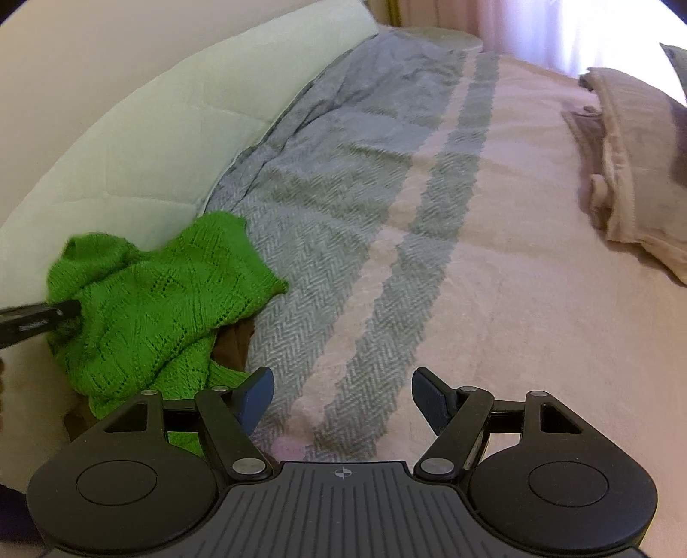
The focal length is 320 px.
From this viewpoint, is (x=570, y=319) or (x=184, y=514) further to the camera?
(x=570, y=319)

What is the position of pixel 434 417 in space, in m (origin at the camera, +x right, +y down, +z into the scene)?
(0.034, 0.042, 0.101)

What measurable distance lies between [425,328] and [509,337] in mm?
93

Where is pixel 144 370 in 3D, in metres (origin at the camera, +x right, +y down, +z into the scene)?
(-0.203, 0.081, 0.295)

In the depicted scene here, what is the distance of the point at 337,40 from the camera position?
0.59 meters

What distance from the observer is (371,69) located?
616 millimetres

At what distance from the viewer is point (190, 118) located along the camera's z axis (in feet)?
1.33

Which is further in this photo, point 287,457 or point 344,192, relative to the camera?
point 344,192

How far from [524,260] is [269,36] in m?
0.58

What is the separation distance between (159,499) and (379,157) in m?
0.52

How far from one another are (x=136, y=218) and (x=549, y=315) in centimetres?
54.1

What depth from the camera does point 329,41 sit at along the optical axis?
56.7 centimetres

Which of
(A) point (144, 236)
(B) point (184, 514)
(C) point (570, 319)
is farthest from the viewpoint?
(A) point (144, 236)

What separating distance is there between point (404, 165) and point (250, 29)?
393mm

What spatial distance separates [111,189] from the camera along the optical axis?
34.4 cm

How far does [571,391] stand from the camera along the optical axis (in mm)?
254

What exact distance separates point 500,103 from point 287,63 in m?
0.45

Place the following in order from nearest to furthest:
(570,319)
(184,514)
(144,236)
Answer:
(184,514) → (570,319) → (144,236)

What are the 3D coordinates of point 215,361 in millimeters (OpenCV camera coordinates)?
(-136, 76, 346)

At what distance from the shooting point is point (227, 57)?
0.42 m

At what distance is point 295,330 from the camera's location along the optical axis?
369 millimetres

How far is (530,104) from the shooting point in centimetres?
51.2
